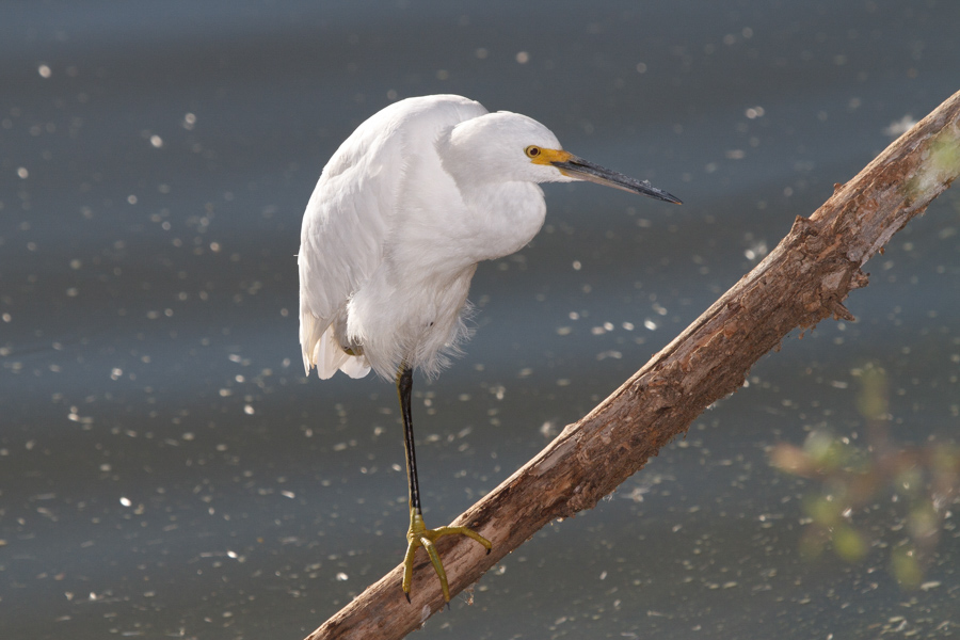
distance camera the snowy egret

93.2cm.

